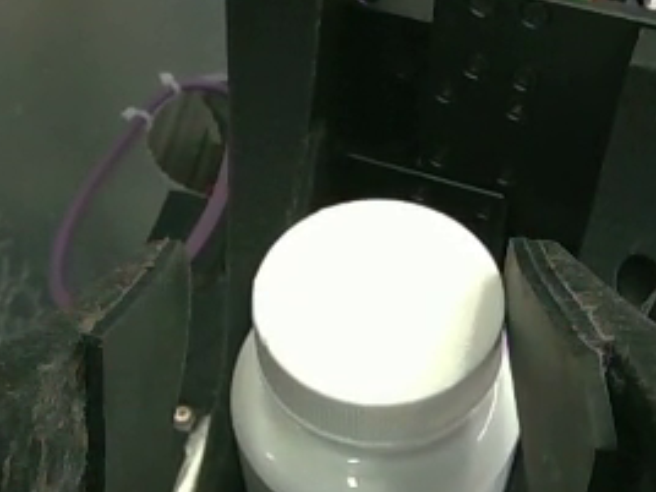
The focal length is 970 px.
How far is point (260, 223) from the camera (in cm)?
19.7
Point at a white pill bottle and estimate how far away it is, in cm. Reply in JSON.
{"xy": [373, 405], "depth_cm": 13.5}
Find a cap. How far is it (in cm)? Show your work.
Position in the image: (378, 304)
Edges: (378, 201), (378, 441)
Size in the image = 441 - 201 = 240 px
True size ≈ 3.8 cm
Depth = focal length * true size / size in the image = 970 * 3.8 / 240 = 15.4 cm
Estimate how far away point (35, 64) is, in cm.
61.2
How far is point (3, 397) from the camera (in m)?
0.085
